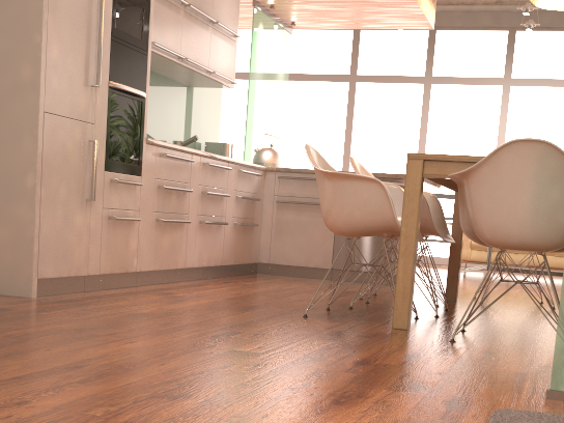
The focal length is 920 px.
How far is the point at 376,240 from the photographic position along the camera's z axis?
7.49m

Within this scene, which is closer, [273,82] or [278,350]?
[278,350]

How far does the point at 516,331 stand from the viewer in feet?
15.0

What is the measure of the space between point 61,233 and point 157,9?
7.40 feet

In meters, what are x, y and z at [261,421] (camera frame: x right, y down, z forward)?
(-0.05, 0.48, 2.08)

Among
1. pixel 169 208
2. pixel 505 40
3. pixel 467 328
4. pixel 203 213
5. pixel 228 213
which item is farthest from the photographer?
pixel 505 40

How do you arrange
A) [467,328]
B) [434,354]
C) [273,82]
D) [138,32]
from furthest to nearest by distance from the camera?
[273,82]
[138,32]
[467,328]
[434,354]

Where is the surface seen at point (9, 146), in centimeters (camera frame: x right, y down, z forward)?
(-132, -31, 450)

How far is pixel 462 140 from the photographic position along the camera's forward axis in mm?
12403

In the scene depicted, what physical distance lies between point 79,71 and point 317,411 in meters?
3.04

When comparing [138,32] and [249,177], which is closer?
[138,32]

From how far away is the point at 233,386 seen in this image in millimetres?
2499

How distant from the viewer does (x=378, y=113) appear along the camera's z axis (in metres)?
12.7

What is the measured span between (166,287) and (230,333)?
2.07 metres

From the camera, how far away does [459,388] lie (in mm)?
2743

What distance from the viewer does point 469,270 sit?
947 centimetres

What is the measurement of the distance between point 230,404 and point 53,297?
255 centimetres

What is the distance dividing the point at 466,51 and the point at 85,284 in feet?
28.2

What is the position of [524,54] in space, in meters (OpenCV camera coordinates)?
(3.10, -1.98, 12.22)

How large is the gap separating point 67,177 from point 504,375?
259cm

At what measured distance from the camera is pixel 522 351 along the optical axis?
375cm

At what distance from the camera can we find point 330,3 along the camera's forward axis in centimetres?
944

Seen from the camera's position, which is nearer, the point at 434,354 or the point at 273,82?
the point at 434,354
